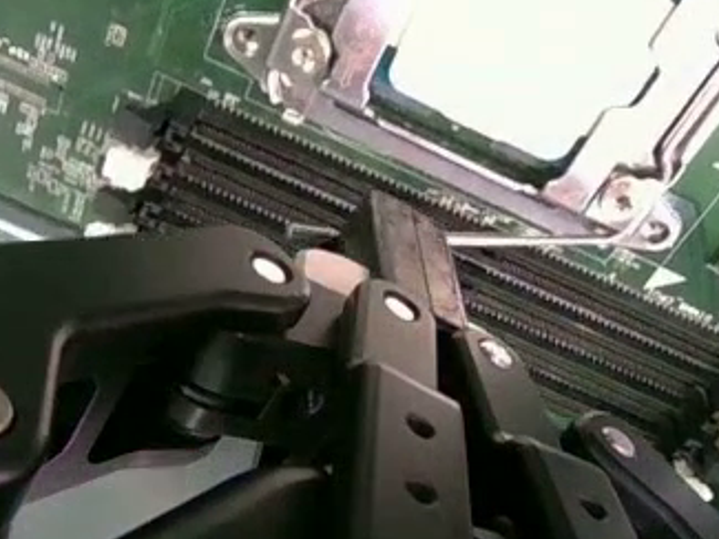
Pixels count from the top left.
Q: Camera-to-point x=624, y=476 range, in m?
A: 0.12 meters.
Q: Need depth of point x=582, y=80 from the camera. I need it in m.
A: 0.17 meters.
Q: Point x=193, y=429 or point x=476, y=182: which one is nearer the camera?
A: Point x=193, y=429.
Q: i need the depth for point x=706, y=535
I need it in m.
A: 0.11 meters.
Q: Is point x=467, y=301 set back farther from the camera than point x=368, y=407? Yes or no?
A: Yes.
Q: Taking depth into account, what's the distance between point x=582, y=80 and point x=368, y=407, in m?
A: 0.10 meters.
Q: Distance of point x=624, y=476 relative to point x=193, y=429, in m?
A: 0.06 meters.
